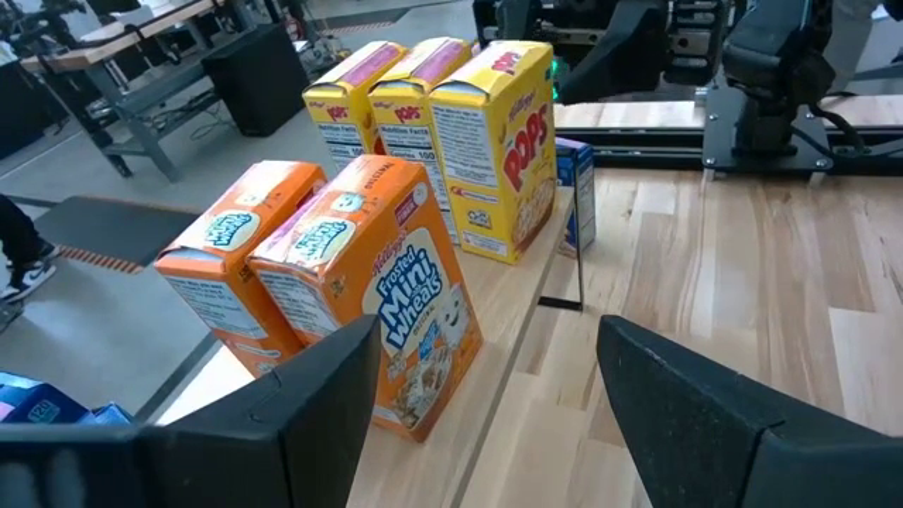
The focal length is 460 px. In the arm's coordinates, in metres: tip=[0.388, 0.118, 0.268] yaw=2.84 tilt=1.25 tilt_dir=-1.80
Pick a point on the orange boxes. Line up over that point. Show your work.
Orange boxes: pixel (370, 275)
Where the gripper would land: below the image
Offset right in the image ~ -0.049 m
Offset up in the image ~ 0.059 m
Image right, in the arm's axes = (cos(yaw), sin(yaw)) = (cos(2.84), sin(2.84)) = (-0.955, 0.297)
Image up, in the arm's axes = (-sin(yaw), cos(yaw)) = (-0.297, -0.955)
Move = offset right * image right + offset up * image up = -0.049 * (-0.955, 0.297) + 0.059 * (-0.297, -0.955) = (0.029, -0.071) m
Target = tip + move = (0.388, 0.118) + (0.029, -0.071) = (0.417, 0.047) m
Distance to move = sqrt(0.029**2 + (-0.071)**2) = 0.077 m
Lined up before the move (within 0.02 m)? 0.077 >= 0.02, so no
